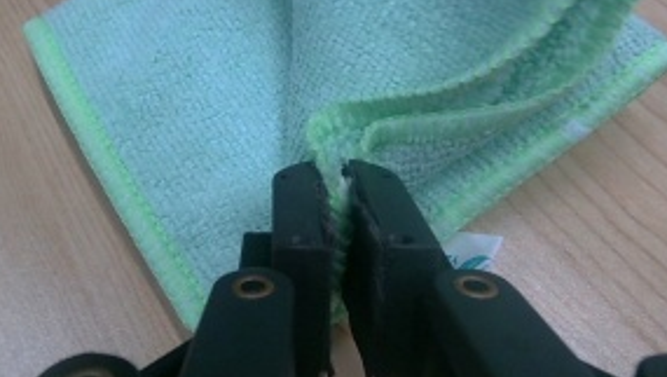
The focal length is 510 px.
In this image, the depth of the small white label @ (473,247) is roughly 0.106m.
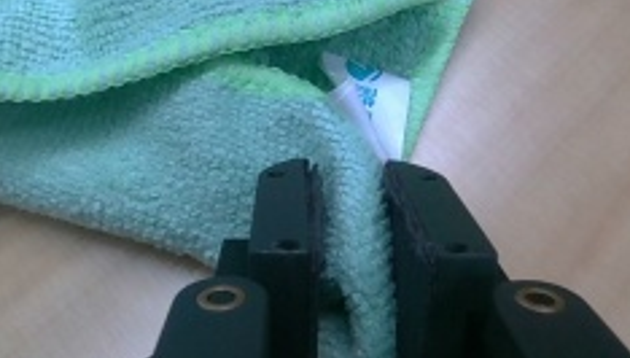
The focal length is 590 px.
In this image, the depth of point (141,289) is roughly 0.112m.
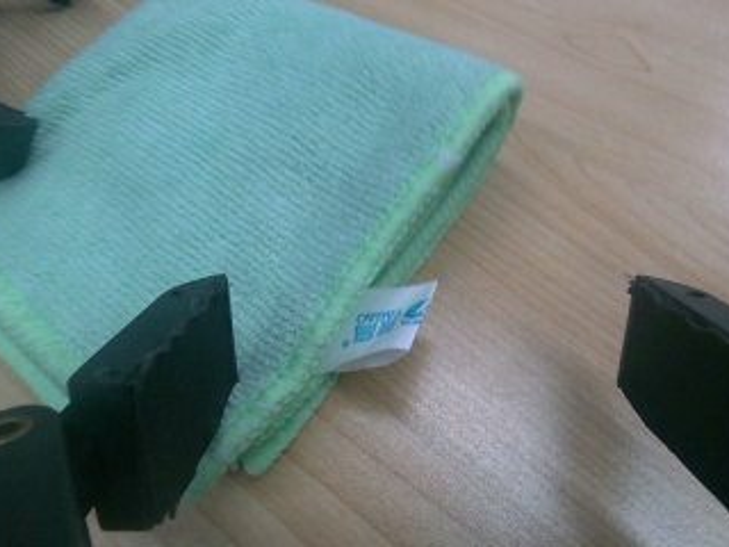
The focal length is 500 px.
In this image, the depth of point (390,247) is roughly 0.095m.
